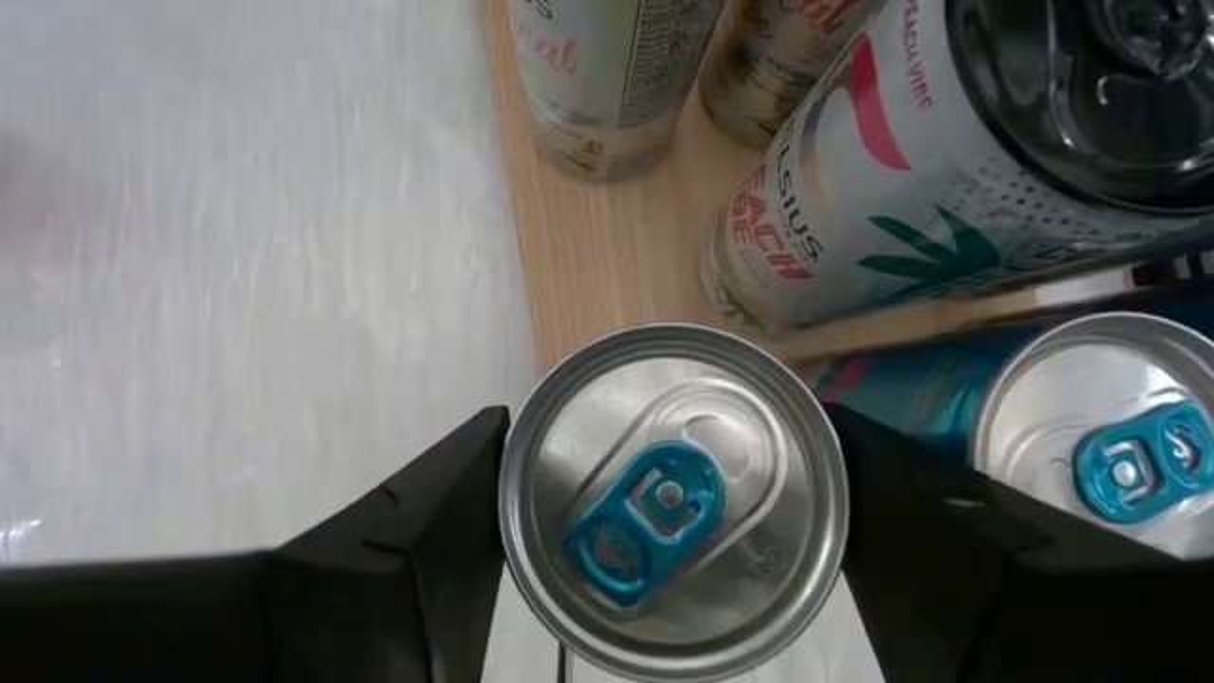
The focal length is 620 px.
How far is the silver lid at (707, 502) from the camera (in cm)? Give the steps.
Actual size: about 5.0 cm
Endpoints: (499, 502), (846, 502)
Apparent size = 846 - 499 = 347 px
Depth = focal length * actual size / apparent size = 620 * 5.0 / 347 = 8.9 cm
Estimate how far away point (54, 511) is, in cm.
24.9
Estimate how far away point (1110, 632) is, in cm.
5.1
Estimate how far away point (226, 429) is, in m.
0.256
